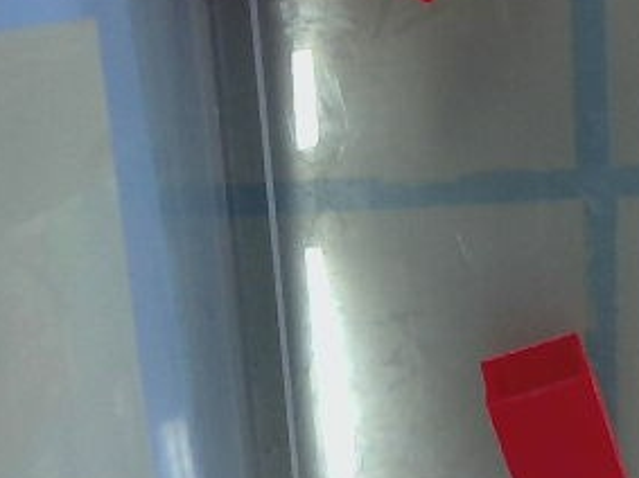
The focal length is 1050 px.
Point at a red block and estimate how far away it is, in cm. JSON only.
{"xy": [543, 397], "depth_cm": 28.4}
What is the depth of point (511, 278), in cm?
31.1
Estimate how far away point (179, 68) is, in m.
0.275
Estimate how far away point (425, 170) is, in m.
0.302
